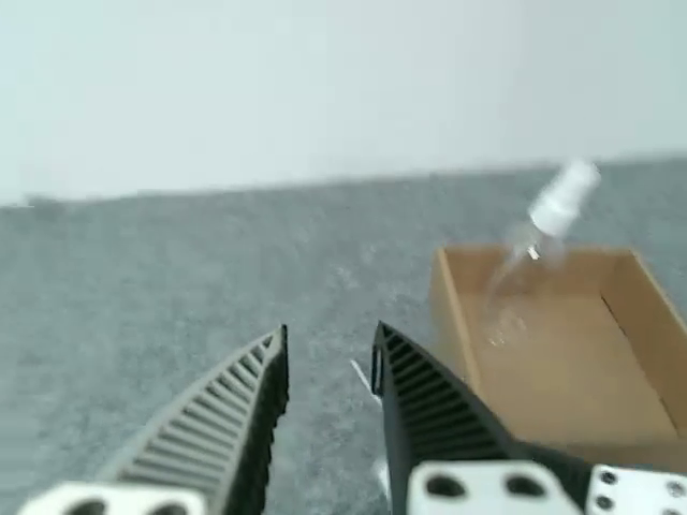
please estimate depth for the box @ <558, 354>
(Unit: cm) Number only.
40.3
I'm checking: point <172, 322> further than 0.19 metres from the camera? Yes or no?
yes
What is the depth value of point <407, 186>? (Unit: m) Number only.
0.565
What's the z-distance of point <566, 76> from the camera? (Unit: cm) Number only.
56.0
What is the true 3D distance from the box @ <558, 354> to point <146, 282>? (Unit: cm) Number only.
36.5
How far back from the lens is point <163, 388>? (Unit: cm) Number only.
37.3
